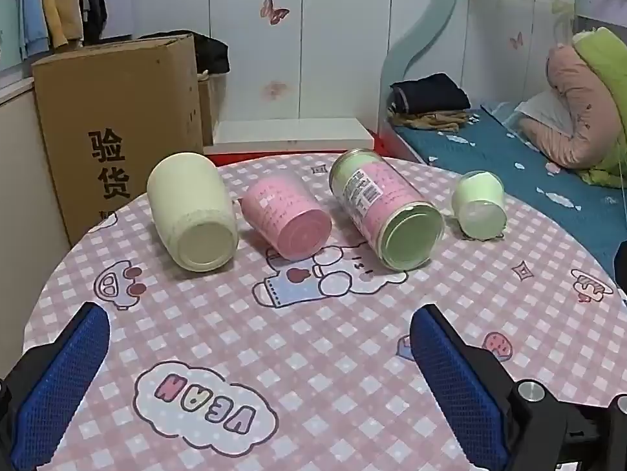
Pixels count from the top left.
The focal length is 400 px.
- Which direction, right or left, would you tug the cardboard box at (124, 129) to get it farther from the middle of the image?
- Left
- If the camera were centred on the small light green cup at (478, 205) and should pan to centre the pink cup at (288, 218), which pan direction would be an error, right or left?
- Right
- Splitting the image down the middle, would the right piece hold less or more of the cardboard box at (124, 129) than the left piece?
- Less
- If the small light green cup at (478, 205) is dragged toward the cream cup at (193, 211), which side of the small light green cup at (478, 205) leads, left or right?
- Left
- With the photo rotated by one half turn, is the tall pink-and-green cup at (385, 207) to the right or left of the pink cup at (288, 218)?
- Left
